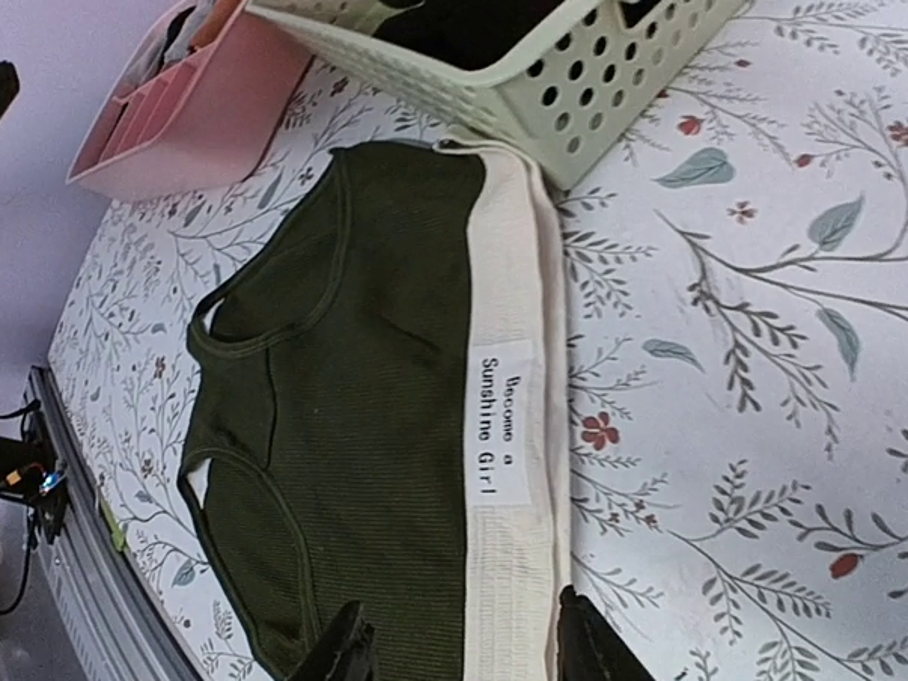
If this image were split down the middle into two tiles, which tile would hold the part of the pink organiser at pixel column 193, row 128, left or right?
Left
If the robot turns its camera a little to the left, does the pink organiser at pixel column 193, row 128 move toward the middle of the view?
Yes
